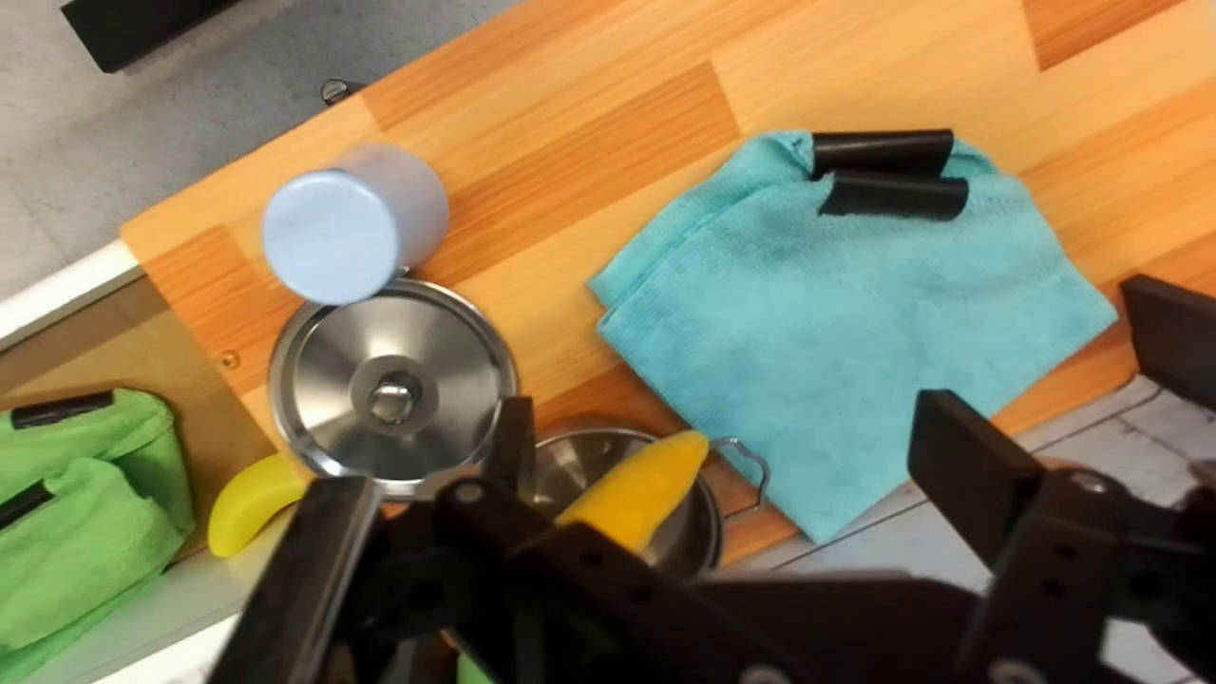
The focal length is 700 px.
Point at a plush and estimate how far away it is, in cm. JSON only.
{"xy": [656, 476], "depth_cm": 26.2}
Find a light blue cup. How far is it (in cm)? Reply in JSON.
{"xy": [343, 228], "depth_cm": 19.7}
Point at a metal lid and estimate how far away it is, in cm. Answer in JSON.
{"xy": [393, 381], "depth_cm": 28.0}
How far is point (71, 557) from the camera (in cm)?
34.8
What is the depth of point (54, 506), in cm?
35.4
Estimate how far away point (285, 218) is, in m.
0.20
